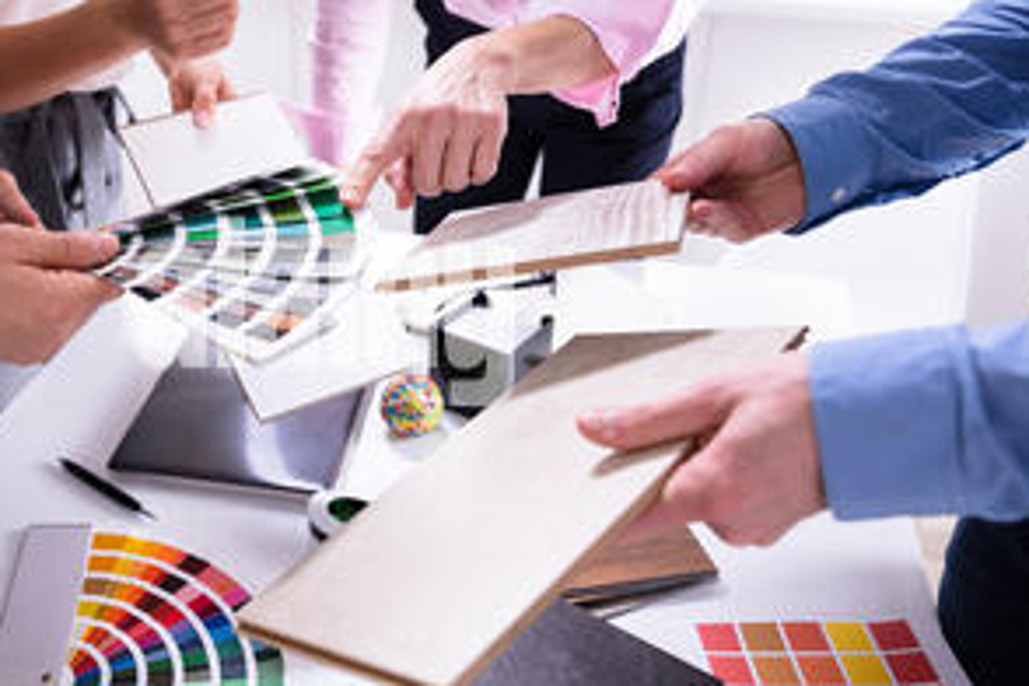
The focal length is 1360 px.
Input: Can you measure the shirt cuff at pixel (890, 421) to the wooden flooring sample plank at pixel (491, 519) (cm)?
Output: About 21.8 cm.
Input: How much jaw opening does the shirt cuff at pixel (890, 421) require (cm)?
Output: About 9.7 cm.
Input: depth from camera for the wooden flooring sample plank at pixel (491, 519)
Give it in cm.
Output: About 76.5 cm.
